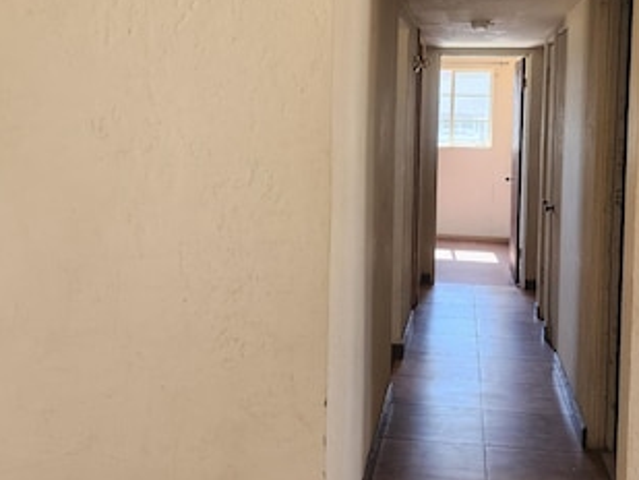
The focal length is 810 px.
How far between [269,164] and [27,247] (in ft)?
2.26

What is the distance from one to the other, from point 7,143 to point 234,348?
0.80 meters

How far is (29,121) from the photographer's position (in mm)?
2115

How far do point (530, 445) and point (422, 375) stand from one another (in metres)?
1.01

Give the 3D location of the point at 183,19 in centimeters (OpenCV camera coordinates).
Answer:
(-34, -56, 201)

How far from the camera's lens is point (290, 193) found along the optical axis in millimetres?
2024

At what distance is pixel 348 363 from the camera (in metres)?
2.47

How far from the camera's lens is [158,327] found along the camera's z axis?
83.7 inches

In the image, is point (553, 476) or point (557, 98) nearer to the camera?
point (553, 476)

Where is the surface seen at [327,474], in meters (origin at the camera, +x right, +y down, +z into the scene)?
(0.02, 0.59, 2.14)

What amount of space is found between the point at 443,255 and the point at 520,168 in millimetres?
1769

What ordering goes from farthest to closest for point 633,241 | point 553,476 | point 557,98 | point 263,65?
point 557,98
point 553,476
point 633,241
point 263,65

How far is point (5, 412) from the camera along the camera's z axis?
7.30 ft

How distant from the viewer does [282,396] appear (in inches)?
82.5

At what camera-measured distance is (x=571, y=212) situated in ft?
13.4

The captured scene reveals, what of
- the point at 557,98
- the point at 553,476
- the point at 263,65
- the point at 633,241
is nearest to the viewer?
the point at 263,65

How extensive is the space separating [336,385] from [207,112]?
0.81m

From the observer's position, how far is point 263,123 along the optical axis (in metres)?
2.01

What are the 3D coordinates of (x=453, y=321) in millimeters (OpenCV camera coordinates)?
(930, 554, 5679)

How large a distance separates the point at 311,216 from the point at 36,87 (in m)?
0.80

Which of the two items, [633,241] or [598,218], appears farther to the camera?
[598,218]

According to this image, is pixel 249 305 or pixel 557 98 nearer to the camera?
pixel 249 305

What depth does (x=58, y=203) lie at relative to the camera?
2.13 m
